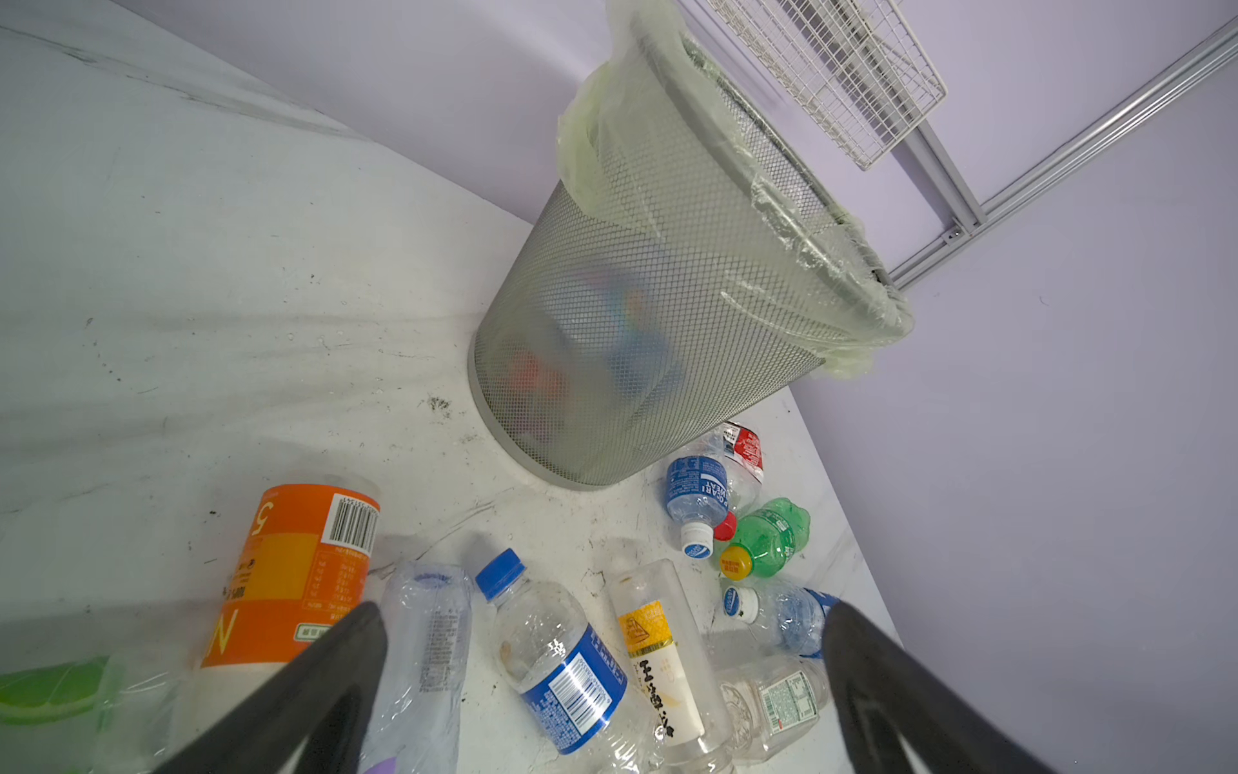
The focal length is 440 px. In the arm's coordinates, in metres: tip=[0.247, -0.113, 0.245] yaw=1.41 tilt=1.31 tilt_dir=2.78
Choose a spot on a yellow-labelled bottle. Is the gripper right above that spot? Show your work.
Yellow-labelled bottle: at (652, 643)
Spot straight below the gripper: (339, 748)
Gap right in the image ≈ 0.185 m
Gap up in the image ≈ 0.067 m
Image right, in the arm's axes = (cos(yaw), sin(yaw)) = (cos(1.41), sin(1.41)) = (0.160, 0.987)
Image up, in the arm's axes = (-sin(yaw), cos(yaw)) = (-0.987, 0.160)
Move = gap right × image right + gap up × image up = 0.185 × (0.160, 0.987) + 0.067 × (-0.987, 0.160) = (-0.037, 0.193) m
New position = tip + move = (0.247, -0.113) + (-0.037, 0.193) = (0.210, 0.080) m
Distance to move = √((-0.037)² + 0.193²) = 0.197 m
Lined up (within 0.02 m)? 0.197 ≥ 0.02, so no
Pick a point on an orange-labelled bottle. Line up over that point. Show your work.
Orange-labelled bottle: at (294, 576)
Spot straight below the gripper: (339, 748)
Gap right in the image ≈ -0.055 m
Gap up in the image ≈ 0.052 m
Image right, in the arm's axes = (cos(yaw), sin(yaw)) = (cos(1.41), sin(1.41)) = (0.160, 0.987)
Image up, in the arm's axes = (-sin(yaw), cos(yaw)) = (-0.987, 0.160)
Move = gap right × image right + gap up × image up = -0.055 × (0.160, 0.987) + 0.052 × (-0.987, 0.160) = (-0.060, -0.046) m
New position = tip + move = (0.247, -0.113) + (-0.060, -0.046) = (0.187, -0.159) m
Distance to move = √((-0.060)² + (-0.046)²) = 0.076 m
Lined up already (within 0.02 m)? 0.076 ≥ 0.02, so no
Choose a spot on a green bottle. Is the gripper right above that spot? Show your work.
Green bottle: at (770, 536)
Spot straight below the gripper: (339, 748)
Gap right in the image ≈ 0.350 m
Gap up in the image ≈ 0.189 m
Image right, in the arm's axes = (cos(yaw), sin(yaw)) = (cos(1.41), sin(1.41)) = (0.160, 0.987)
Image up, in the arm's axes = (-sin(yaw), cos(yaw)) = (-0.987, 0.160)
Move = gap right × image right + gap up × image up = 0.350 × (0.160, 0.987) + 0.189 × (-0.987, 0.160) = (-0.131, 0.376) m
New position = tip + move = (0.247, -0.113) + (-0.131, 0.376) = (0.116, 0.263) m
Distance to move = √((-0.131)² + 0.376²) = 0.398 m
Lined up (within 0.02 m)? 0.398 ≥ 0.02, so no
